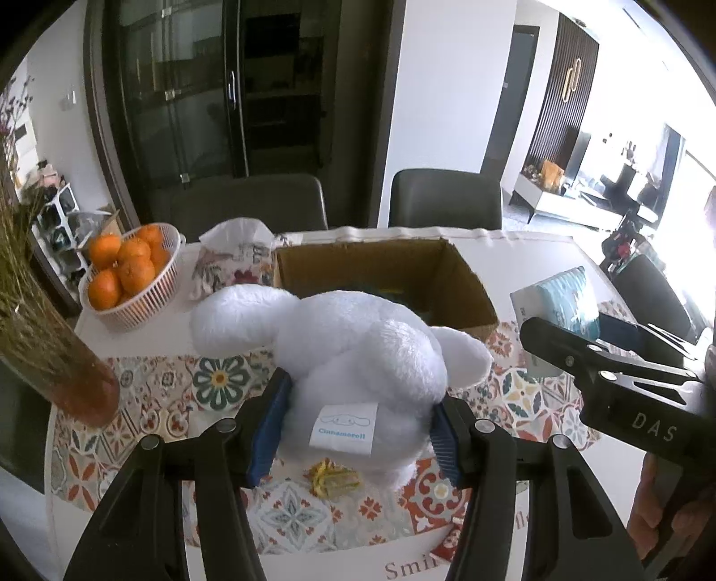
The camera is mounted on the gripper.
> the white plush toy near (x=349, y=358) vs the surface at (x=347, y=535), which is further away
The surface at (x=347, y=535)
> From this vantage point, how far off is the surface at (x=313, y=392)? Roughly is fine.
About 96 millimeters
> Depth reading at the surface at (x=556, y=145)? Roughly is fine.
About 1899 millimeters
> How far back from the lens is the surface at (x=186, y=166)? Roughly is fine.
About 1157 millimeters
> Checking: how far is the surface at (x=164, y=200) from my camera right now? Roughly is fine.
About 1273 millimeters
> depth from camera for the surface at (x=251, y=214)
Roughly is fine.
About 555 millimeters
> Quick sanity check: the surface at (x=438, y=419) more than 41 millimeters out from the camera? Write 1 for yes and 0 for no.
1
